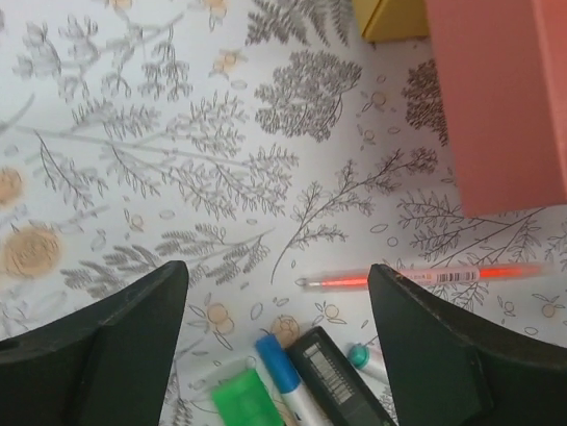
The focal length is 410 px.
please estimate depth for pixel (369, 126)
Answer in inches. The depth is 10.1 in.
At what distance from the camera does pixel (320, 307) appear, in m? 0.230 m, roughly.
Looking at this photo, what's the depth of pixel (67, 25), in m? About 0.241 m.
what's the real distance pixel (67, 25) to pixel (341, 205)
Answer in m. About 0.195 m apart.
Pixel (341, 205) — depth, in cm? Roughly 24.3 cm from the viewpoint.
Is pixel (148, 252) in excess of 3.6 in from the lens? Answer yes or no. Yes.
